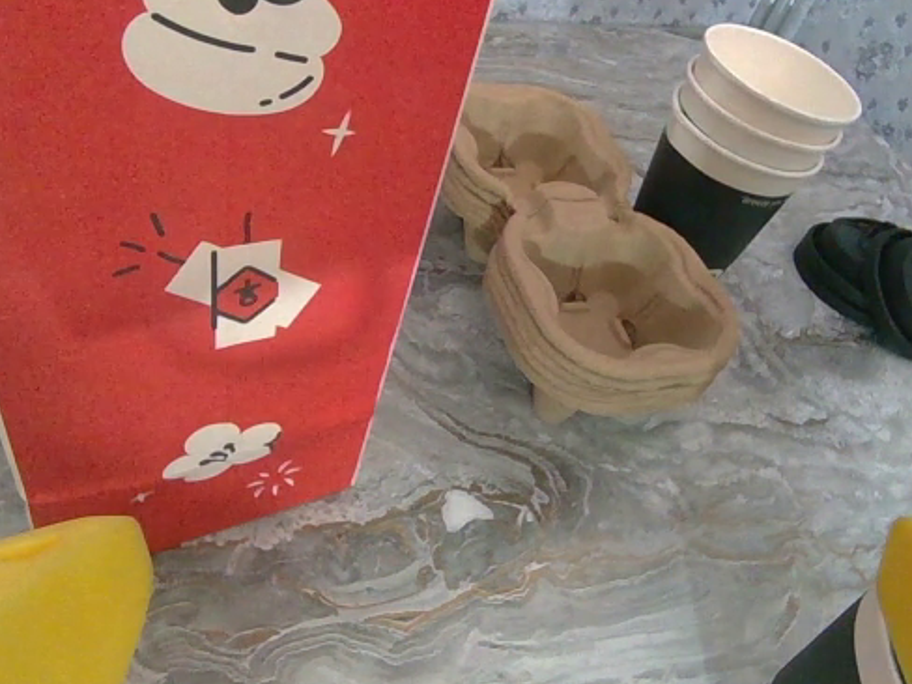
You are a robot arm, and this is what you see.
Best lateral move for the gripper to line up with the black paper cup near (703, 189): right.
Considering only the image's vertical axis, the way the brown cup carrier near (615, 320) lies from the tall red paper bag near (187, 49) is down.
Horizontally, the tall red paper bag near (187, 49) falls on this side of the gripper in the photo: left
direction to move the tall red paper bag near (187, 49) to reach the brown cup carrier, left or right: right
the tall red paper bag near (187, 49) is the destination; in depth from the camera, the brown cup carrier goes closer
